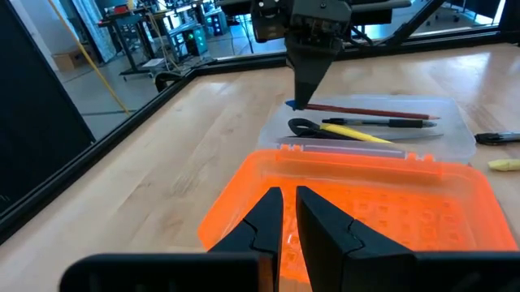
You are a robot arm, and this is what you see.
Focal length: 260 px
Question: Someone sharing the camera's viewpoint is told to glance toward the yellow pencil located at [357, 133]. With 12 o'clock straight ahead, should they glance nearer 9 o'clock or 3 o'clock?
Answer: 3 o'clock.

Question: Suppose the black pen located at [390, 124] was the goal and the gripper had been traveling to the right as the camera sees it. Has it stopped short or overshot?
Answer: Stopped short.

